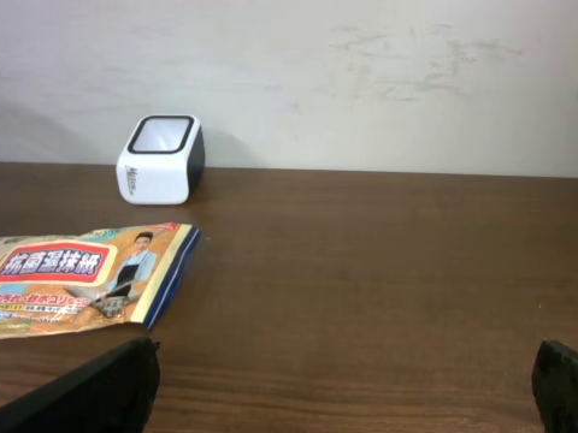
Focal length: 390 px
Prompt: From fingertips to the packet at (49, 284), what's the distance?
(1) 340 mm
(2) 193 mm
Response: (1) 340 mm

